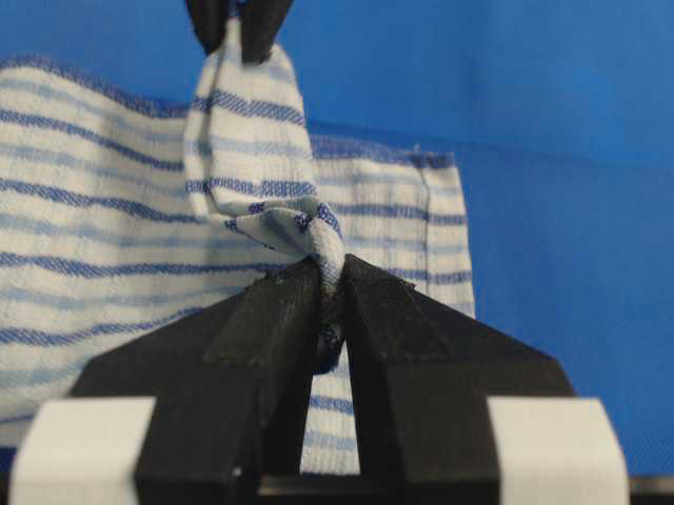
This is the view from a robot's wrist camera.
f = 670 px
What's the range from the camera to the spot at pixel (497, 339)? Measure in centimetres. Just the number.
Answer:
10
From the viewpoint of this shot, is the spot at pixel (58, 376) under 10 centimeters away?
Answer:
No.
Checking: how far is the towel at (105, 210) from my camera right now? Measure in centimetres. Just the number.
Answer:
24
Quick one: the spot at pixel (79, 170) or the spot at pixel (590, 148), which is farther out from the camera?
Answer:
spot at pixel (590, 148)
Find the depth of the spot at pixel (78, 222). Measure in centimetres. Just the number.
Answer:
23
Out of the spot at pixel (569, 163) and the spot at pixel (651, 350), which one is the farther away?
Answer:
spot at pixel (569, 163)
